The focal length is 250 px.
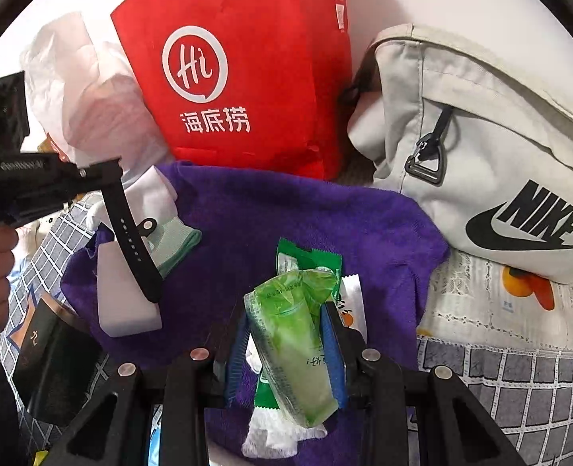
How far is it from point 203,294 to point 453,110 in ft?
0.81

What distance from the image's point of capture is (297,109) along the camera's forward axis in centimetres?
18.5

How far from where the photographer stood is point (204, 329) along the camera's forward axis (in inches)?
6.91

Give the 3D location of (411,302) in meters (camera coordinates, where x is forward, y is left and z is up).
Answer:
(0.138, -0.080, -0.044)

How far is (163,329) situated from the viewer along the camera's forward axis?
0.18 meters

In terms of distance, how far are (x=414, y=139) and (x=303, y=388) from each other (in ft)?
0.62

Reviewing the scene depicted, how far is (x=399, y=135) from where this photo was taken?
0.582 feet

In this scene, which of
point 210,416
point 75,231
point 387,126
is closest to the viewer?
point 210,416

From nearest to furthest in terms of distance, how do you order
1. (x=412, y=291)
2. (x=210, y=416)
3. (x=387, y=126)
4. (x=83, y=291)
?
(x=210, y=416) < (x=412, y=291) < (x=387, y=126) < (x=83, y=291)

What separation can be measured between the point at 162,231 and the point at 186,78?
164 millimetres

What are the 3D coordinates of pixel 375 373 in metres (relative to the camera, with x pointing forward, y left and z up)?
(0.065, -0.029, -0.045)

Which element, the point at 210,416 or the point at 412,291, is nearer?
the point at 210,416

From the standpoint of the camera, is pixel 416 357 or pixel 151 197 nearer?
pixel 416 357

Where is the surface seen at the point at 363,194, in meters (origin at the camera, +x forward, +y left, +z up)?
(0.199, -0.065, 0.033)

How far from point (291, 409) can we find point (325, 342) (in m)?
0.04

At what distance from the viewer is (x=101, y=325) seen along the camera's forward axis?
0.468 feet

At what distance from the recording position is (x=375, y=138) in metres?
0.20

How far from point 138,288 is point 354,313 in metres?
0.17

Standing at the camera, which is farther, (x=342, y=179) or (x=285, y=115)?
(x=342, y=179)

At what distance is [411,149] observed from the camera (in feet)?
0.56

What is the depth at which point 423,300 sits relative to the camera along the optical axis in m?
0.14

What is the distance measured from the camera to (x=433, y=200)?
170 mm

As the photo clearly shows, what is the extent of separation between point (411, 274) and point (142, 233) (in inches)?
10.18
